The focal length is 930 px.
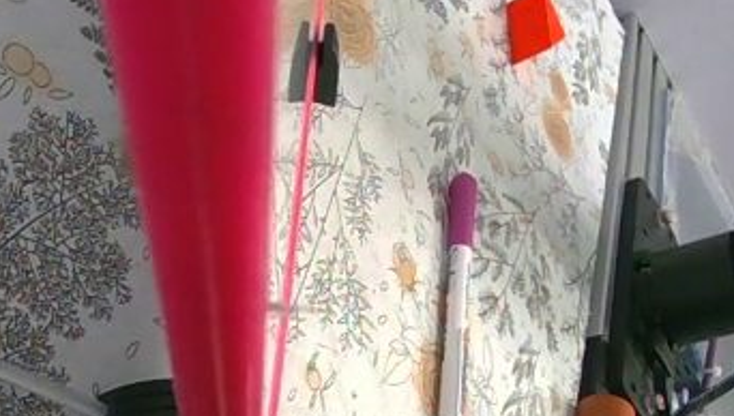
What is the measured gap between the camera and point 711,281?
1.901 ft

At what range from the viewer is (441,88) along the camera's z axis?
491 mm

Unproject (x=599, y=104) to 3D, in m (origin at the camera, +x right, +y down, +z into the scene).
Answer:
(0.161, -0.071, 0.693)

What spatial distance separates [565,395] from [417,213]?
14.5 cm

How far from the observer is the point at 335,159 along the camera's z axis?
1.267ft

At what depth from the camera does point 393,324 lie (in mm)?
380

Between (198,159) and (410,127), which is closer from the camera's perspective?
(198,159)

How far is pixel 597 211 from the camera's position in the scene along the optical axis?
0.621m

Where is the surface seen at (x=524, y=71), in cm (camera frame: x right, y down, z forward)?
(9.3, -8.0, 59.3)

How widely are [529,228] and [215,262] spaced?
473 mm

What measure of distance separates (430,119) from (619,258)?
0.206m

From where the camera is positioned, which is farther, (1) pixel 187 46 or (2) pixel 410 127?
(2) pixel 410 127

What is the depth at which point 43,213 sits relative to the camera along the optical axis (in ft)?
0.822

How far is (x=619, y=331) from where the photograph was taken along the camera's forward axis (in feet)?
1.839

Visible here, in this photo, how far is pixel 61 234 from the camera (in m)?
0.253

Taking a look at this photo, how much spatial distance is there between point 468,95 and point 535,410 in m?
0.170

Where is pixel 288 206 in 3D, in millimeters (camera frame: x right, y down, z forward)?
(-30, 0, 347)

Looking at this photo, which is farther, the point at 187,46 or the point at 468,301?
the point at 468,301

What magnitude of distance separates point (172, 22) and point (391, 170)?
1.231 ft

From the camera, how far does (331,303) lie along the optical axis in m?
0.349
